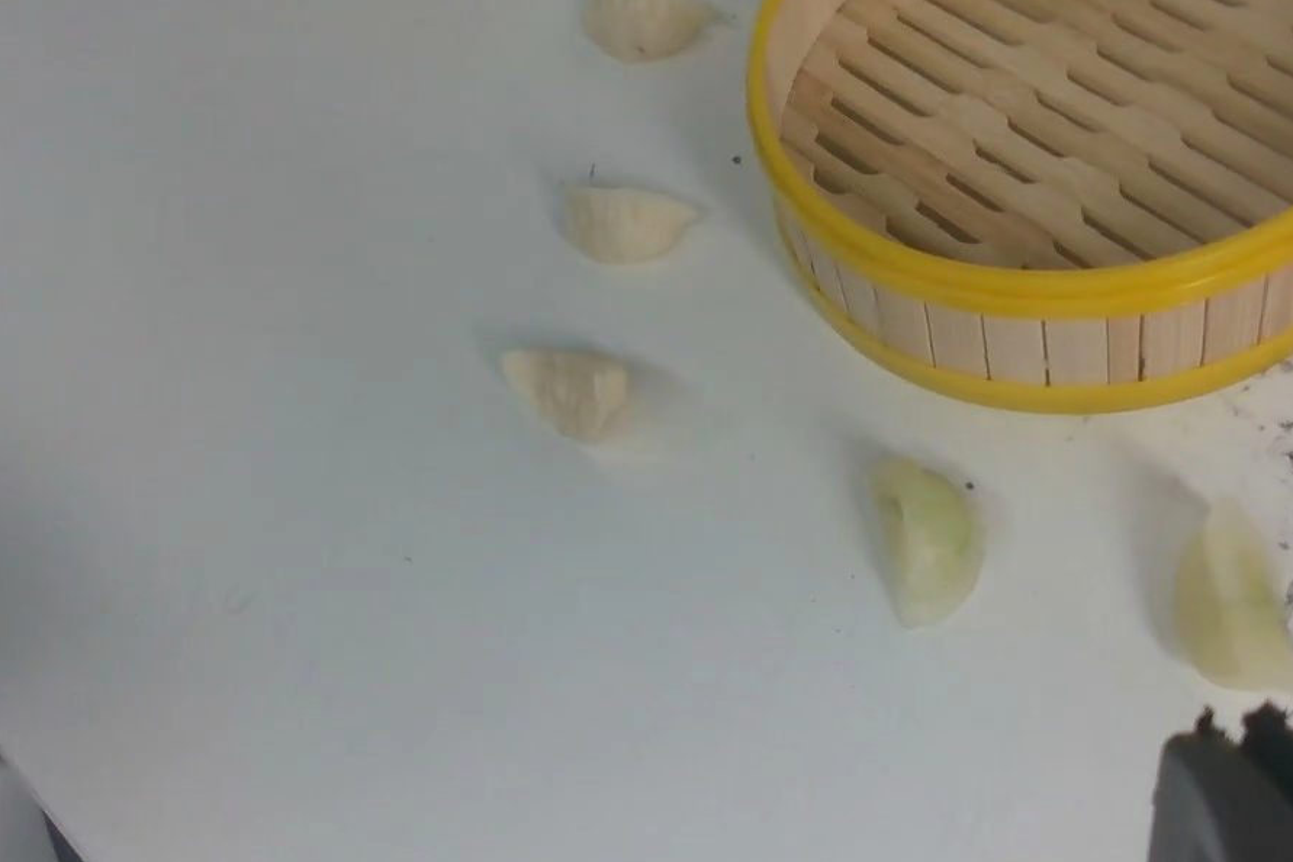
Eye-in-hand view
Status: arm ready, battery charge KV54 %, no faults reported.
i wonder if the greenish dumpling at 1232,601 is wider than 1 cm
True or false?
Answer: true
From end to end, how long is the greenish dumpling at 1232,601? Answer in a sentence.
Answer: In real life, the greenish dumpling at 1232,601 is about 4.7 cm long.
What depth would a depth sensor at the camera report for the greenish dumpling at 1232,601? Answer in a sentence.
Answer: From the lens, the greenish dumpling at 1232,601 is about 36.5 cm away.
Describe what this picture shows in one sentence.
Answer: Several pale and greenish dumplings lie on a white surface next to a round bamboo steamer with yellow rims.
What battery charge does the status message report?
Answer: The battery charge is reported as KV54 %.
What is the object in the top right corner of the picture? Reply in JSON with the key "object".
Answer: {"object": "round bamboo steamer basket with yellow rims"}
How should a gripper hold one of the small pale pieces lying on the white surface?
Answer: Gently, by its sides, without squashing it.
